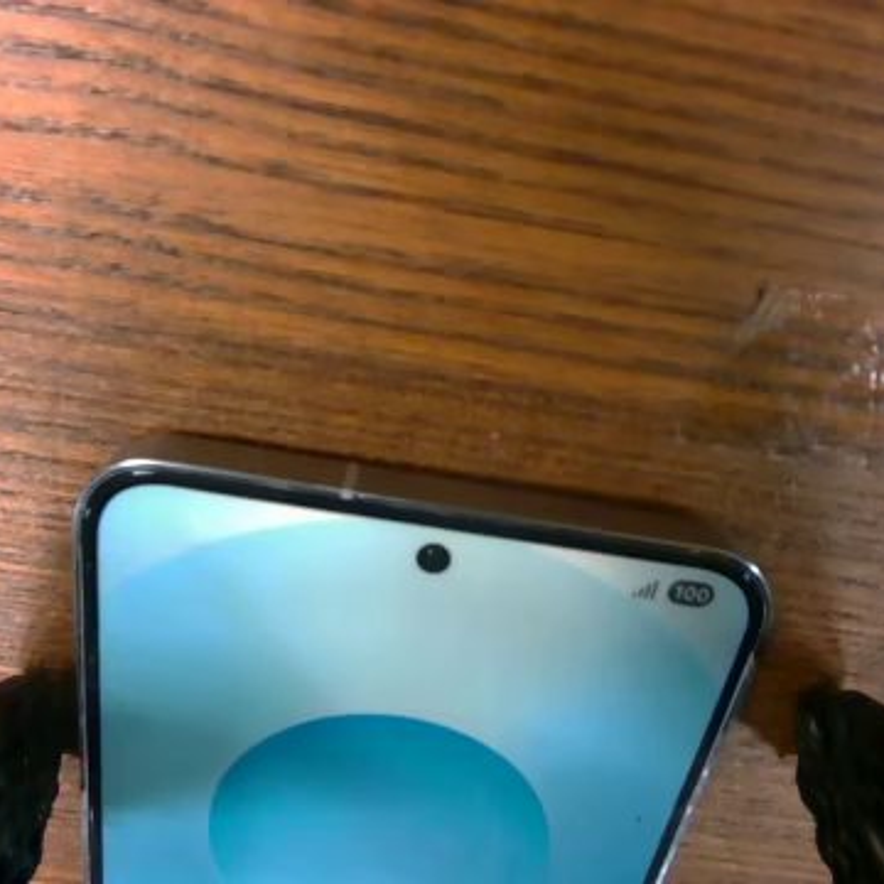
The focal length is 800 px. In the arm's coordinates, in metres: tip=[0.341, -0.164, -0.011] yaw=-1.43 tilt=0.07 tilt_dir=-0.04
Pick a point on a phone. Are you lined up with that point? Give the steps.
Phone: at (413, 678)
Spot straight below the gripper: (437, 726)
Gap right in the picture ≈ -0.004 m
Gap up in the picture ≈ 0.011 m
Picture right, in the arm's axes = (cos(yaw), sin(yaw)) = (cos(-1.43), sin(-1.43)) = (0.140, -0.990)
Picture up, in the arm's axes = (-sin(yaw), cos(yaw)) = (0.990, 0.140)
Move = gap right × picture right + gap up × picture up = -0.004 × (0.140, -0.990) + 0.011 × (0.990, 0.140) = (0.010, 0.005) m
New position = tip + move = (0.341, -0.164) + (0.010, 0.005) = (0.351, -0.159) m
Length of the move = √(0.010² + 0.005²) = 0.011 m
Lined up (within 0.02 m)? 0.011 < 0.02, so yes
